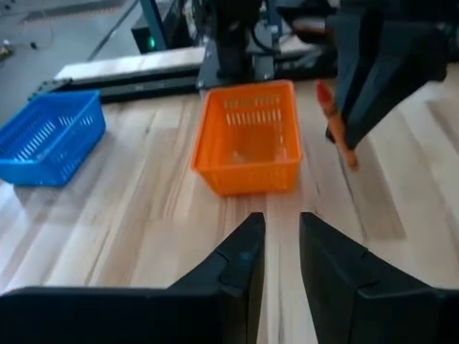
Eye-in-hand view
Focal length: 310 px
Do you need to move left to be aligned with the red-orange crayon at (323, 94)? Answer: nope
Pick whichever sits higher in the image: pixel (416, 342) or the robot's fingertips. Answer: the robot's fingertips
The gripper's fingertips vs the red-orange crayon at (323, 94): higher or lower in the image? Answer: lower
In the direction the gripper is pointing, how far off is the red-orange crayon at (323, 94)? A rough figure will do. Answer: around 8 cm
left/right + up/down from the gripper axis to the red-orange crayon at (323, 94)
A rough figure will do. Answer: 3 cm to the right / 4 cm up
